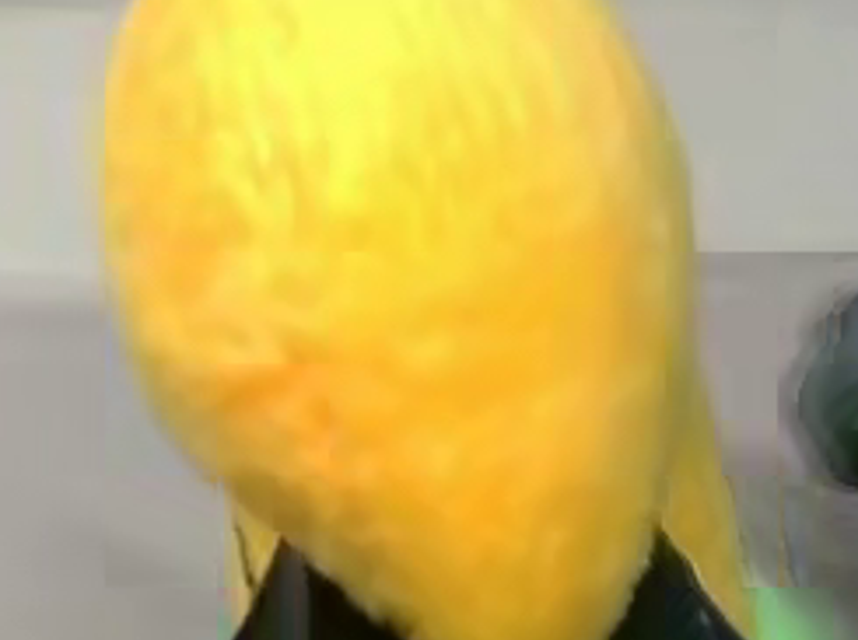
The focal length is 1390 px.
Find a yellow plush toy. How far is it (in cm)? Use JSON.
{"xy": [404, 246], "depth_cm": 6.5}
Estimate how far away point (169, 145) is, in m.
0.070
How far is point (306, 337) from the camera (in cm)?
6.6
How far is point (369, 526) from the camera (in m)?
0.067
